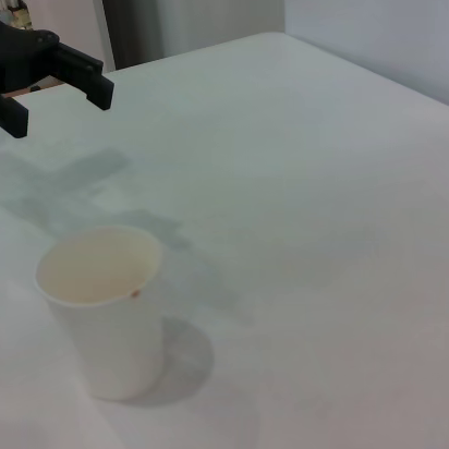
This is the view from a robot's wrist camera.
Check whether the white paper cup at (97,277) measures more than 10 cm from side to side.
nope
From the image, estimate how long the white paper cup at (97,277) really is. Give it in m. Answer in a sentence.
Lengthwise, the white paper cup at (97,277) comes in at around 0.101 m.
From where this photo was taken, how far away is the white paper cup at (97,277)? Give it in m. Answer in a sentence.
Relative to the camera, the white paper cup at (97,277) sits at a depth of 0.408 m.
